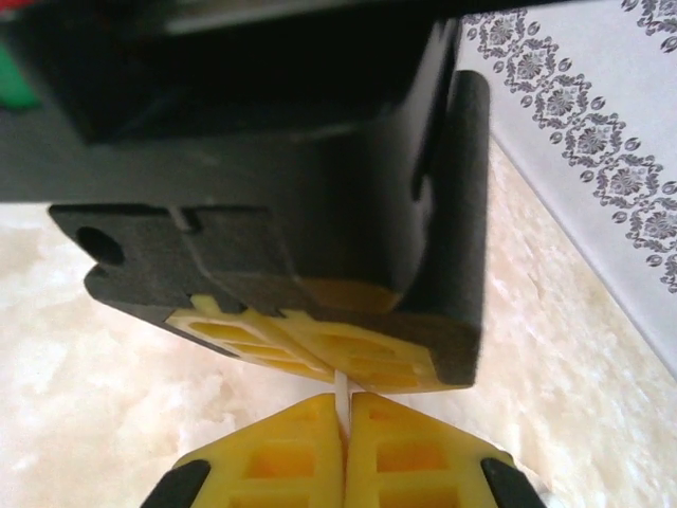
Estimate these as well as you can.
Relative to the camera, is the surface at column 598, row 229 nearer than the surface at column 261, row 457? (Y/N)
N.
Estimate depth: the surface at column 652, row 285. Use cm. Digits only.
47.0
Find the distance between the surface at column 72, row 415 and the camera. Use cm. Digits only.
19.1
